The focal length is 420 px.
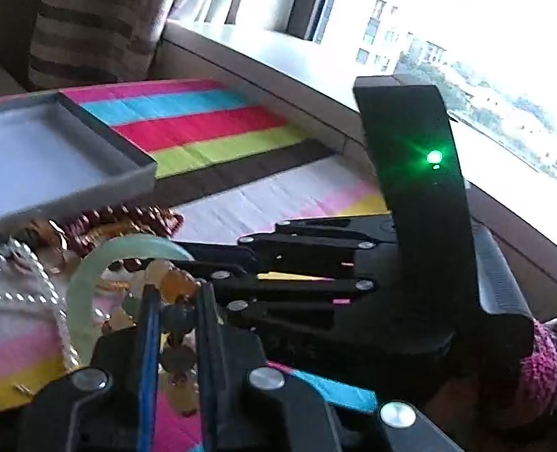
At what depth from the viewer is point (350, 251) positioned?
7.79 inches

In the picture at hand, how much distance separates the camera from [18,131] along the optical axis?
36.6 cm

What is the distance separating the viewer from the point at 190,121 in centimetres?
53.1

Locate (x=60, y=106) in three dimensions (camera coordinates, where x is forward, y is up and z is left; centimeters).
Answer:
(40.3, 13.0, 23.2)

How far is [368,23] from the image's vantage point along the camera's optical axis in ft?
3.272

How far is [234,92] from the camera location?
2.236 feet

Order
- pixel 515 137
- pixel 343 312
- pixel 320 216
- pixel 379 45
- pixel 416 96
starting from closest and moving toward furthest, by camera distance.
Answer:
1. pixel 416 96
2. pixel 343 312
3. pixel 320 216
4. pixel 515 137
5. pixel 379 45

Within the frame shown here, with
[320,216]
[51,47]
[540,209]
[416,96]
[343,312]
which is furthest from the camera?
[51,47]

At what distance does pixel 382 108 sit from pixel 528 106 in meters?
0.939

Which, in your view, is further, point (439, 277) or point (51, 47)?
point (51, 47)

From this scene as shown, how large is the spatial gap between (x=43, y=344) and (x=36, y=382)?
0.089 ft

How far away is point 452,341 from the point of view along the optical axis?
137mm

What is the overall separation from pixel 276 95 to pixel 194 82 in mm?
140

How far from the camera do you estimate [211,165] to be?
0.455 meters

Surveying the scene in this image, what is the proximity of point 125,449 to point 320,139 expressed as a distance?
59.1 cm

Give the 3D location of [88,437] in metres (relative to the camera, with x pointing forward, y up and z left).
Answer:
(0.064, -0.039, 0.032)

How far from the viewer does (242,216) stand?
0.399m

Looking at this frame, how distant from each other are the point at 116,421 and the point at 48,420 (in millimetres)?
13

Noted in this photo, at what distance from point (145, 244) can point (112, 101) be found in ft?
1.285

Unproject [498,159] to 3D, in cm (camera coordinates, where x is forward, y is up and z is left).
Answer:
(68.9, 10.9, -40.4)

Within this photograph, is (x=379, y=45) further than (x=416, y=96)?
Yes

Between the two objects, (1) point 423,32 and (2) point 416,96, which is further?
(1) point 423,32

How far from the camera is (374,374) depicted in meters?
0.136
